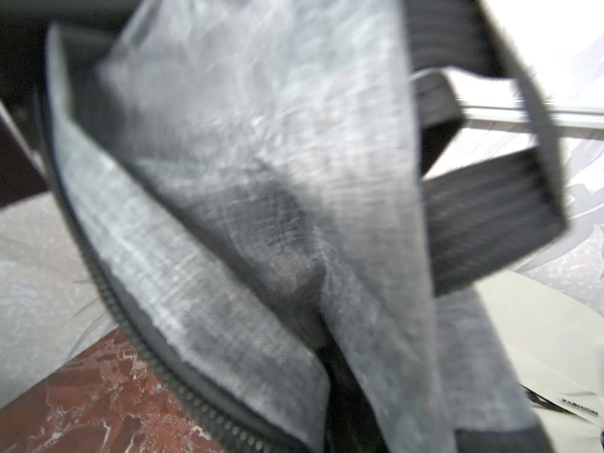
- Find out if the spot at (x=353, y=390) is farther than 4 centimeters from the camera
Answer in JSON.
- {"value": true}
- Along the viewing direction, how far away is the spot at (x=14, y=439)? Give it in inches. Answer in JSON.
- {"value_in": 16.3}
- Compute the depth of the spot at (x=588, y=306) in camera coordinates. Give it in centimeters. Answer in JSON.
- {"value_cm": 47.7}
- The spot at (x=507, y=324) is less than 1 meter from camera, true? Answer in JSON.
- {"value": true}
